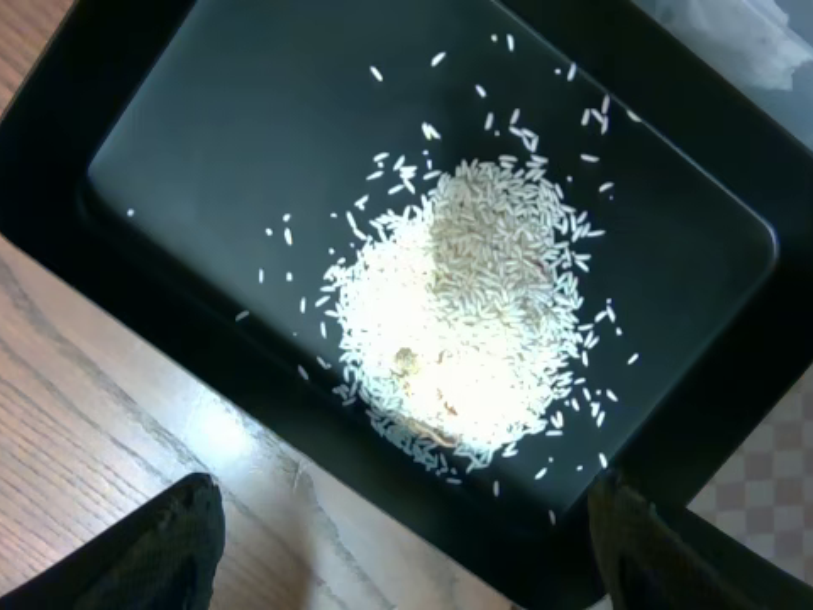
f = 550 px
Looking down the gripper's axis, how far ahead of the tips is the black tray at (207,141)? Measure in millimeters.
about 155 mm
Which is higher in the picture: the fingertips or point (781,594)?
the fingertips
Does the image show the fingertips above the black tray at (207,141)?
no
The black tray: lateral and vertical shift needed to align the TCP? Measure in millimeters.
left 78 mm, up 35 mm
